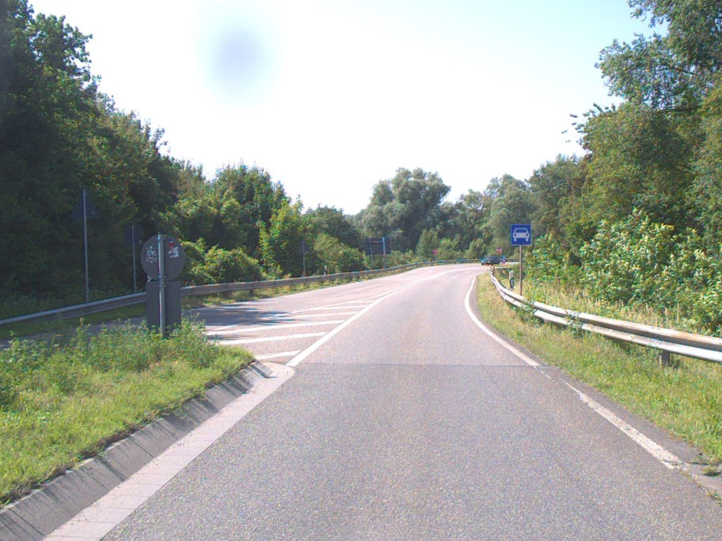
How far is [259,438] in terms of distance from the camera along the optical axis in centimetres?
786

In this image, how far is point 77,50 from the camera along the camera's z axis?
2918cm

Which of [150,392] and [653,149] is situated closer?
[150,392]

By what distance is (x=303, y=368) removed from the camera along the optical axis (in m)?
12.7

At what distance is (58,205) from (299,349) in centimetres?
1692

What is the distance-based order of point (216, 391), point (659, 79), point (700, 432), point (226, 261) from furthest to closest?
point (226, 261) → point (659, 79) → point (216, 391) → point (700, 432)

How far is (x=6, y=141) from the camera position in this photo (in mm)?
29272

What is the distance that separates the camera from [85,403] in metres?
7.67

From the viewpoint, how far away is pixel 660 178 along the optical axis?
121 feet

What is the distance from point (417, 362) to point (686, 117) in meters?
24.4

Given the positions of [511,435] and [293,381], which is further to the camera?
[293,381]

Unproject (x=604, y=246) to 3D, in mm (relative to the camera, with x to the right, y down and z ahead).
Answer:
(7865, -744, 29406)

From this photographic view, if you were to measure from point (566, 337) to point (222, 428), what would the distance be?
10405mm

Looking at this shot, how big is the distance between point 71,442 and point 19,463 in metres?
0.85

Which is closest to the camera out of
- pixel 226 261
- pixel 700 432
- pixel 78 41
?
pixel 700 432

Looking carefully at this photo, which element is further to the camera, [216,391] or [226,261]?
[226,261]

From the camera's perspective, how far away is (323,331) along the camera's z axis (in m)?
19.3

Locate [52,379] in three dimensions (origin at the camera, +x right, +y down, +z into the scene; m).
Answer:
(-2.91, 0.98, 8.87)

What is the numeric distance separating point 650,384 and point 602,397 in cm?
96

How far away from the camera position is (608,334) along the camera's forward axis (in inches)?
612

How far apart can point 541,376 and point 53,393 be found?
6.22 meters

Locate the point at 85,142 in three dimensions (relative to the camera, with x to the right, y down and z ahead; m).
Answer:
(-10.12, -4.49, 34.17)

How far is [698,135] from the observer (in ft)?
107
